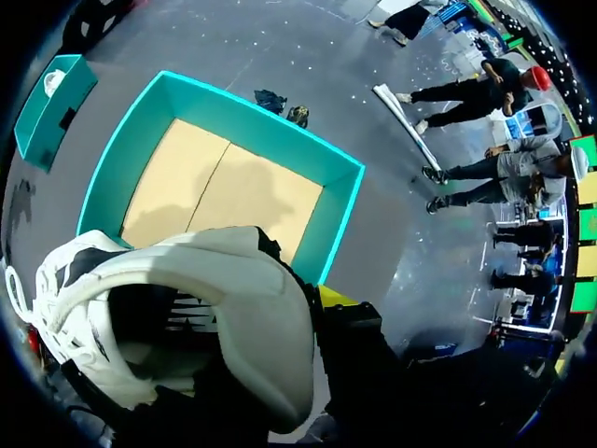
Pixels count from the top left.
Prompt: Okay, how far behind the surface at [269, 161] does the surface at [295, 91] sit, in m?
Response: ~0.905 m.

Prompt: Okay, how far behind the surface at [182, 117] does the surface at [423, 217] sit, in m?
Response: ~1.282 m.

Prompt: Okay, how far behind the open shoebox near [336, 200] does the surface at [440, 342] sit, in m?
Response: ~1.368 m.

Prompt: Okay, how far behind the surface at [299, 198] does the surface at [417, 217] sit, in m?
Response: ~1.170 m.

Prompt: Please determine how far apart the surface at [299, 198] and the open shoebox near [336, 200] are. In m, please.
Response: ~0.098 m.

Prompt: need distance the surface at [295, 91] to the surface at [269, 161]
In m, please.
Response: ~1.226 m.

